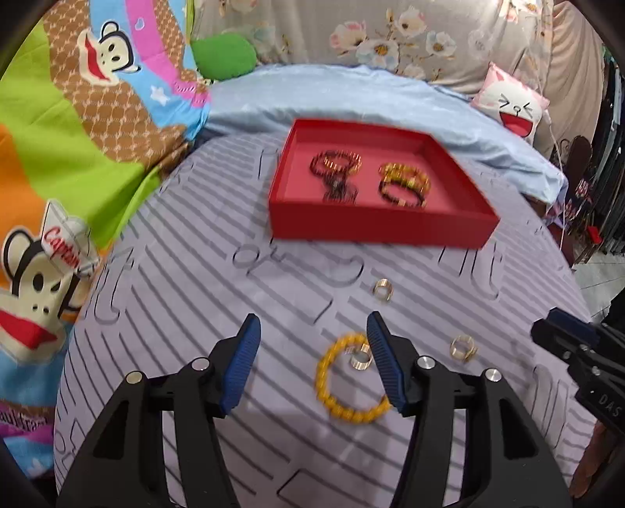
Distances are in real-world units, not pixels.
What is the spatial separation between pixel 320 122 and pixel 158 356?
391 millimetres

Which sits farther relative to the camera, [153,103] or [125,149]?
[153,103]

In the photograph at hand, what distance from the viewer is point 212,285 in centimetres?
20.0

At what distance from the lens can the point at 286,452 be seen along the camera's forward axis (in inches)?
4.64

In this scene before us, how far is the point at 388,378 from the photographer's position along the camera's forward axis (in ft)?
0.265

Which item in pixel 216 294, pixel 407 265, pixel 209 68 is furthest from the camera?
pixel 209 68

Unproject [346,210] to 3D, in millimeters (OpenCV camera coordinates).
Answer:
(30, -38, 204)

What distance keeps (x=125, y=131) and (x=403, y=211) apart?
473 millimetres

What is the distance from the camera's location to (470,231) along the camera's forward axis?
21.4 centimetres

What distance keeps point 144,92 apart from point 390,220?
522 millimetres

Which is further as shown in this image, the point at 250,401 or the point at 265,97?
the point at 265,97

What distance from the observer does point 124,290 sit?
18.7cm

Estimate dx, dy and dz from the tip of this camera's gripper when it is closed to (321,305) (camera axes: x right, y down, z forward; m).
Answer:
(0.008, 0.007, 0.062)

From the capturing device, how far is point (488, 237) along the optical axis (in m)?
0.217

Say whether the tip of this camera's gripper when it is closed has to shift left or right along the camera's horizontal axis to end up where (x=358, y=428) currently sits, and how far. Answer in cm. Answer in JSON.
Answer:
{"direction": "right", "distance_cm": 3.2}

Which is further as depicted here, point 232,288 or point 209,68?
point 209,68

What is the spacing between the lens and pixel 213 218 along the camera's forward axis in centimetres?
25.8

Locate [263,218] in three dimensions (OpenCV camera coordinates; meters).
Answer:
(-0.054, -0.040, 0.260)

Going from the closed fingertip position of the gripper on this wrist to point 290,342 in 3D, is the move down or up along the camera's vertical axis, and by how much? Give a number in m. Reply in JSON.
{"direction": "down", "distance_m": 0.032}

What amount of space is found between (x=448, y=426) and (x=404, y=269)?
0.601ft

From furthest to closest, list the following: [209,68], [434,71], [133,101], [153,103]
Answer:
1. [434,71]
2. [209,68]
3. [153,103]
4. [133,101]

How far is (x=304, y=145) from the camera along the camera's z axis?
1.239 feet

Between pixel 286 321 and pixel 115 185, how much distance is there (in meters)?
0.322

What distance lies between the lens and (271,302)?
7.63 inches

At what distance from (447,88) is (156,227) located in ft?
4.676

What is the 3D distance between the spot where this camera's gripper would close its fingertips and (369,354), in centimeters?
6.9

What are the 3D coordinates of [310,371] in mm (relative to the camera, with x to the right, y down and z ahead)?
(-1, 84, 158)
